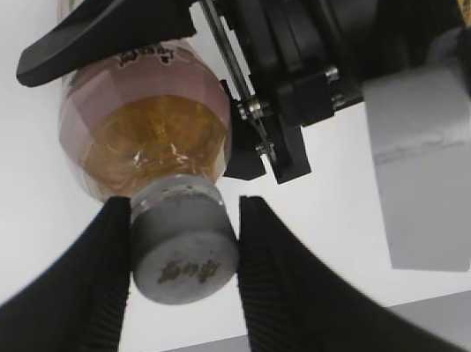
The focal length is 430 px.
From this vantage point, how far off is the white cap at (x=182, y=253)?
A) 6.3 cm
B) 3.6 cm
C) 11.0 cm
C
